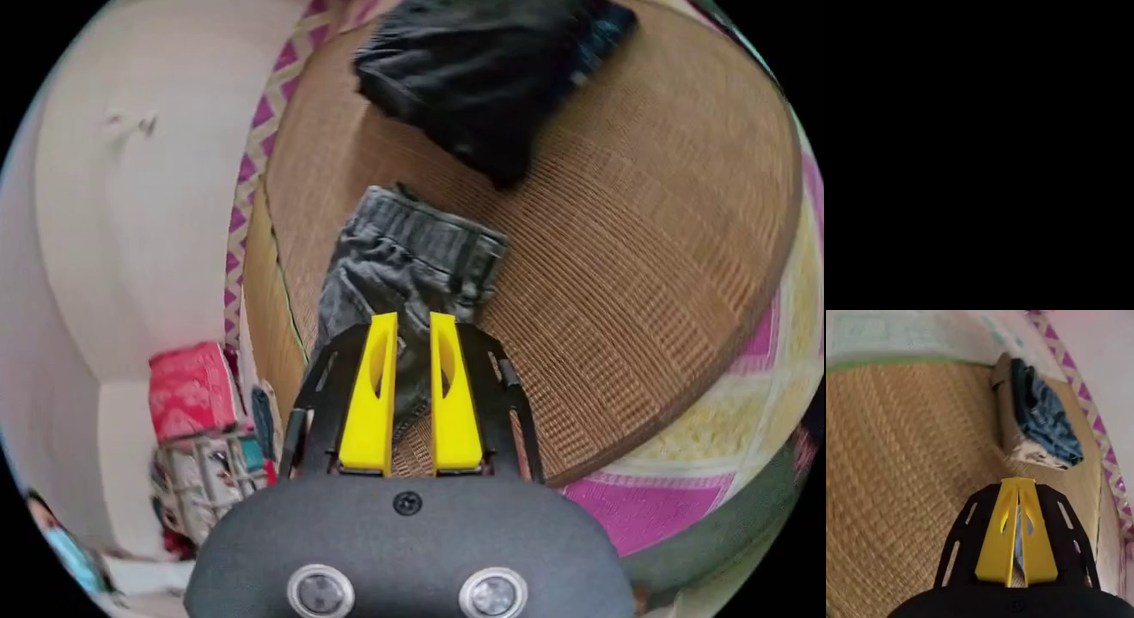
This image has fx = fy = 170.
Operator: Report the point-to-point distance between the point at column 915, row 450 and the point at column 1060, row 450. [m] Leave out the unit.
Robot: 0.50
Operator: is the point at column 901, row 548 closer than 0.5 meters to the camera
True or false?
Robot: true
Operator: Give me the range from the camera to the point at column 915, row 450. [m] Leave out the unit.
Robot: 0.29
